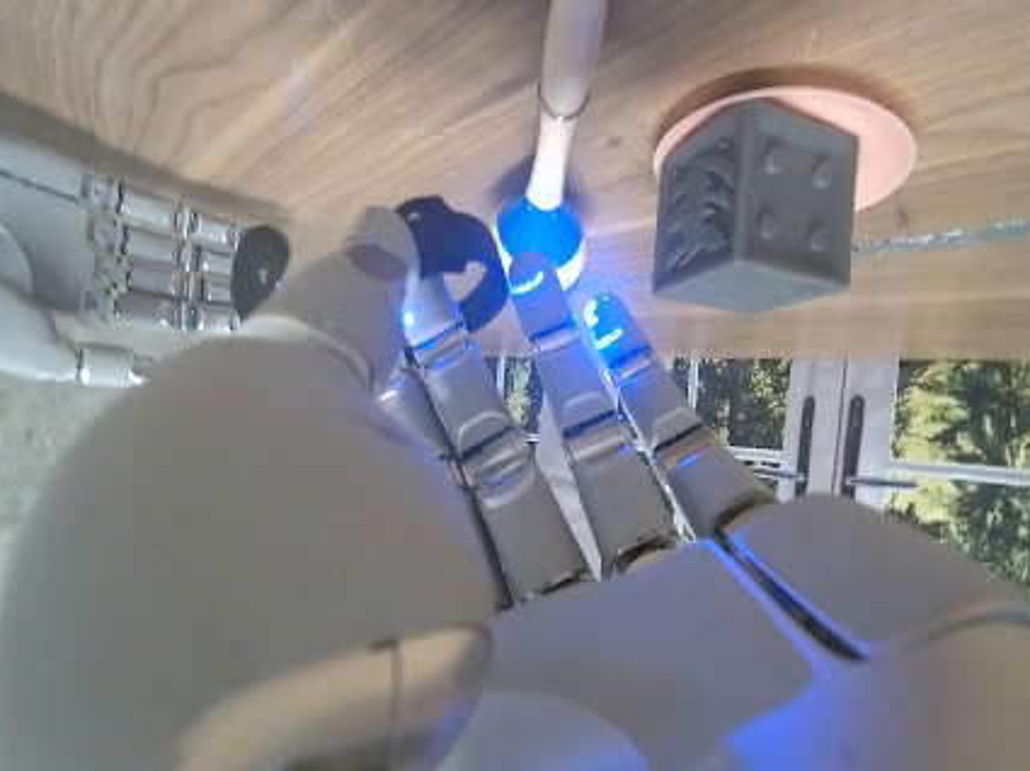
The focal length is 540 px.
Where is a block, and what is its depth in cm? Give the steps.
Position in the image: (757, 190)
Edges: (661, 200), (851, 214)
Apparent span = √((851 - 661)² + (214 - 200)²) = 191 px
Physical span ≈ 7.2 cm
Distance from the camera = focal length · physical span / apparent span = 540 · 7.2 / 191 = 20.4 cm
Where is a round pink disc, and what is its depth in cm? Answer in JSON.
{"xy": [885, 158], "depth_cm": 20.6}
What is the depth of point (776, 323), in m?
0.468
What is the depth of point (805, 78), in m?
0.185
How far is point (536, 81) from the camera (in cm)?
20.9
